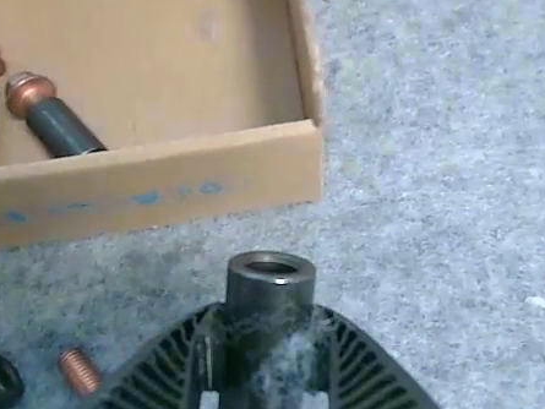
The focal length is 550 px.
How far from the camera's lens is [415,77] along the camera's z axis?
0.230 m

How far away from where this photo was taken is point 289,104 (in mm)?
228

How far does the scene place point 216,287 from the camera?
203 millimetres

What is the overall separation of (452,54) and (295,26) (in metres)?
0.069

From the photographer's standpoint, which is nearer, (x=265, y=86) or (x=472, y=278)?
(x=472, y=278)

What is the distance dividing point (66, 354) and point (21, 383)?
0.061 feet

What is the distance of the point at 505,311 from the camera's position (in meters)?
0.186

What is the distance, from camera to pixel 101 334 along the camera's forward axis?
0.201 m

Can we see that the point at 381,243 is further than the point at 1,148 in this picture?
No

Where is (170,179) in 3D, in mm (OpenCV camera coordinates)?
(-33, -8, 181)

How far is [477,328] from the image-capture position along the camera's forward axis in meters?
0.185

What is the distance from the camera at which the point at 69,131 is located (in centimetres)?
21.8

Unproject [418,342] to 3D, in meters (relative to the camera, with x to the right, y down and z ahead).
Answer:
(0.050, 0.047, 0.186)

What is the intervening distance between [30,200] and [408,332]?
0.437ft

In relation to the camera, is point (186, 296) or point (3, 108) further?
point (3, 108)

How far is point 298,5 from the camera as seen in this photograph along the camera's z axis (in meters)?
0.196

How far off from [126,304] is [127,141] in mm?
68

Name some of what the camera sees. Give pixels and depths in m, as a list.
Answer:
- upright black sleeve (272, 343): 0.110 m
- cardboard box (113, 196): 0.188 m
